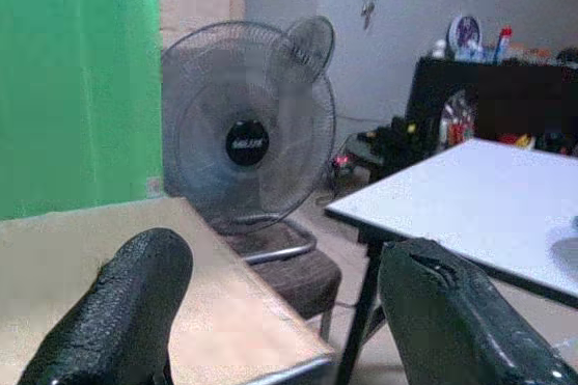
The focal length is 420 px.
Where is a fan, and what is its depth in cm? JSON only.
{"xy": [249, 137], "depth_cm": 79.9}
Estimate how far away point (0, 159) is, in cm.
43.4
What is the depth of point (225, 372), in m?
0.276
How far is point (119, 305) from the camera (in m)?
0.067
